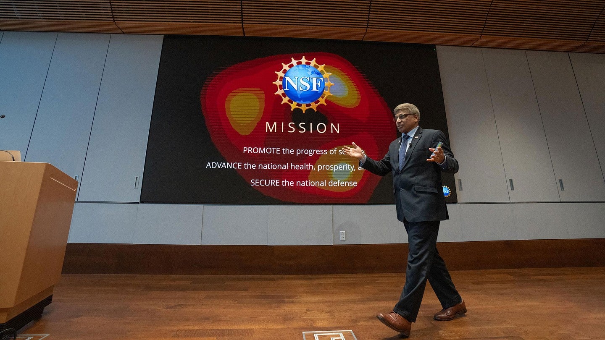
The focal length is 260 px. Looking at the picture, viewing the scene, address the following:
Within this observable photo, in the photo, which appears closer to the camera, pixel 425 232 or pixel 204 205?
pixel 425 232

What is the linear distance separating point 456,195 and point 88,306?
3.90 m

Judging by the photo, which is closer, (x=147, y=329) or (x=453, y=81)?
(x=147, y=329)

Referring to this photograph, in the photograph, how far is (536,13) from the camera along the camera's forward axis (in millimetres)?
3592

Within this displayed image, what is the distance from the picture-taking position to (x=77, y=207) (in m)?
3.08

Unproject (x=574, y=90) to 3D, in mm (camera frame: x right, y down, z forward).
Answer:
(4092, -1193, 3922)

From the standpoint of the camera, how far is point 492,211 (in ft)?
11.0

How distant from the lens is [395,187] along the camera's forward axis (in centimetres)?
178

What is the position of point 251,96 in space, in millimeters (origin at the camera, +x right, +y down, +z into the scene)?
(-689, -995, 3512)

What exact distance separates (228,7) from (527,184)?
464 cm

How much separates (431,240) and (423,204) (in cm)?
22

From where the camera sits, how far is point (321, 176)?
3.32 meters

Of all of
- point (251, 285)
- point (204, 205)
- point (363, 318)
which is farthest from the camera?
point (204, 205)

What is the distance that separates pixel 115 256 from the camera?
298 centimetres

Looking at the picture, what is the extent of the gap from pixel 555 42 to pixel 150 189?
6.09 meters

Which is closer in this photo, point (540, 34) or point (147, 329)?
point (147, 329)

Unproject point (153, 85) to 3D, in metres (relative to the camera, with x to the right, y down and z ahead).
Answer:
(-2.00, -1.14, 3.51)

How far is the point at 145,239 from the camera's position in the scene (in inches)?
119

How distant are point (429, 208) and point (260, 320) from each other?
1.27m

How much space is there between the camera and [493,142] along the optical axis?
3623 millimetres

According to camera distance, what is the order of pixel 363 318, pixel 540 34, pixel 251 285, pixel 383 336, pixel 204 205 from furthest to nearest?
1. pixel 540 34
2. pixel 204 205
3. pixel 251 285
4. pixel 363 318
5. pixel 383 336

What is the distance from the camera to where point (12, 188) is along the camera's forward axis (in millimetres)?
1308

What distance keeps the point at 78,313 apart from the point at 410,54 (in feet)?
15.1
